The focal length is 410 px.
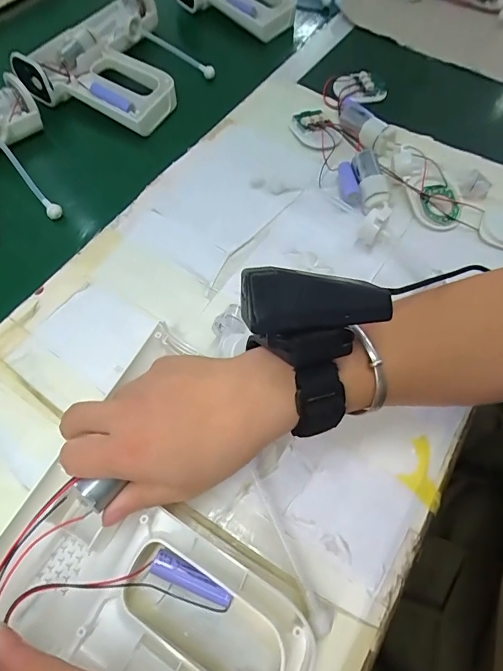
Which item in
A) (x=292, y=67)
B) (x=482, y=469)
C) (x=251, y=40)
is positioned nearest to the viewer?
(x=482, y=469)

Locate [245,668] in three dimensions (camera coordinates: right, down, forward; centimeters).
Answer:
(-0.4, 18.5, 23.2)

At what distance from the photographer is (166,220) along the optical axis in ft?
1.22

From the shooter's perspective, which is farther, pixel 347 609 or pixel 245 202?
pixel 245 202

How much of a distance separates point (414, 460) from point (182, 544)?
0.16m

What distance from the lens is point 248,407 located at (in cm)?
20.7

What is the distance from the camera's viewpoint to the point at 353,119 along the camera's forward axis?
426mm

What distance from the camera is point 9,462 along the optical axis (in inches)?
10.96

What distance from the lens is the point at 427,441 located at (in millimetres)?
293

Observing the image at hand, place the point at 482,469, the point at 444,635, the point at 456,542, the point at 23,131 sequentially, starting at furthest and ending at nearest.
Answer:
the point at 23,131
the point at 482,469
the point at 456,542
the point at 444,635

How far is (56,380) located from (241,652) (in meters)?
0.21

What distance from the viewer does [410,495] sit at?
27.6 cm

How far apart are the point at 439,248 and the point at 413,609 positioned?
0.977 ft

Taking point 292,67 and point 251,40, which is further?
point 292,67

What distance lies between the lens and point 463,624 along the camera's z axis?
29.2 cm

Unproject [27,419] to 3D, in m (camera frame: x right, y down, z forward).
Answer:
(-0.161, 0.060, 0.294)

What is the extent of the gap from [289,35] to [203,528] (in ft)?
2.01

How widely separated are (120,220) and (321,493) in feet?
0.95

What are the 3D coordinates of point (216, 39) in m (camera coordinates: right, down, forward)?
(-0.052, -0.442, 0.604)

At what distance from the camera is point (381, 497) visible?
10.83 inches

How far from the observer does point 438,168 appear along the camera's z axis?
0.39 metres

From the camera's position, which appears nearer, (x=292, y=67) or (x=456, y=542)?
(x=456, y=542)

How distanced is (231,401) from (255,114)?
14.80 inches
